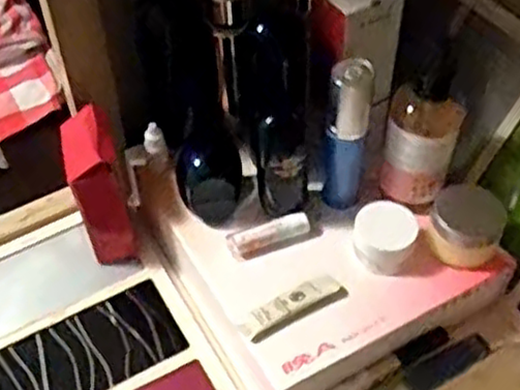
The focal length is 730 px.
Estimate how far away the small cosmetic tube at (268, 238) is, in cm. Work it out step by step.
Edges: (229, 250), (309, 220)
Real size ≈ 7.1 cm
Size in the image = √((309 - 229)² + (250 - 220)²) = 85 px
Distance = focal length × real size / size in the image = 730 × 7.1 / 85 = 61.0 cm
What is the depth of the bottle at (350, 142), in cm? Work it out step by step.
Edges: (355, 57), (339, 209)
Real size ≈ 12.3 cm
Size in the image = √((355 - 339)² + (209 - 57)²) = 153 px
Distance = focal length × real size / size in the image = 730 × 12.3 / 153 = 58.7 cm
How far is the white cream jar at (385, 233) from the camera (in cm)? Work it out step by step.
Edges: (386, 200), (386, 275)
Real size ≈ 6.0 cm
Size in the image = 275 - 200 = 75 px
Distance = focal length × real size / size in the image = 730 × 6.0 / 75 = 58.4 cm
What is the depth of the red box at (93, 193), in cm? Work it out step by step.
Edges: (79, 110), (115, 264)
Real size ≈ 14.3 cm
Size in the image = √((115 - 79)² + (264 - 110)²) = 158 px
Distance = focal length × real size / size in the image = 730 × 14.3 / 158 = 66.1 cm
